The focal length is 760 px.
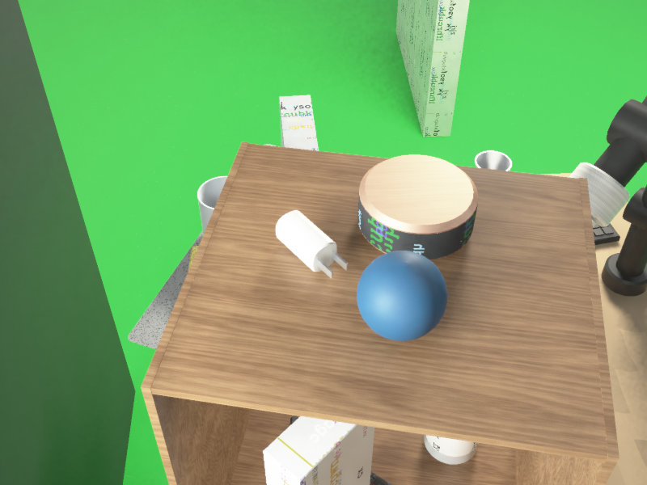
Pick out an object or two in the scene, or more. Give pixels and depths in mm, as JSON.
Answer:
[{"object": "can", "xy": [417, 206], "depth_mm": 528}, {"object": "ball", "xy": [402, 295], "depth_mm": 450}, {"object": "plug", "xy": [308, 242], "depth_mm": 521}]

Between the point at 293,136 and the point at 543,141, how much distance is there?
1633 millimetres

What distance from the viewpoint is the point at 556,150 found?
8.868 feet

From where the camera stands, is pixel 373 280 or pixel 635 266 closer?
pixel 373 280

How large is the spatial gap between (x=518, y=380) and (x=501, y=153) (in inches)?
40.96

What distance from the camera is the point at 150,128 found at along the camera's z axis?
2800 mm

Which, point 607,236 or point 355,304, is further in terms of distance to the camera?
point 607,236

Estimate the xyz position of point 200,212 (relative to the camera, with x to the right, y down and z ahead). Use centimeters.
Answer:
(-21.3, -5.3, 132.1)

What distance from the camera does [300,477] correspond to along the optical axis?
547 mm

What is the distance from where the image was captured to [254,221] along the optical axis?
0.57 metres

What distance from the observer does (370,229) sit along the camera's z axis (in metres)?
0.54

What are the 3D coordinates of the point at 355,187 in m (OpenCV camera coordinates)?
(0.025, -0.043, 0.597)

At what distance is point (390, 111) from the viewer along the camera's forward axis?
2.87 metres

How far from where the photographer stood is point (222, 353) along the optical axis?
0.48m

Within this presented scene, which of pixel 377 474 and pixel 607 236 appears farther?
pixel 607 236

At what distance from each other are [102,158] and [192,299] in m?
2.29

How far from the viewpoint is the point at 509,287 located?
0.52 m

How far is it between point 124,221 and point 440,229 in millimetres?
2056
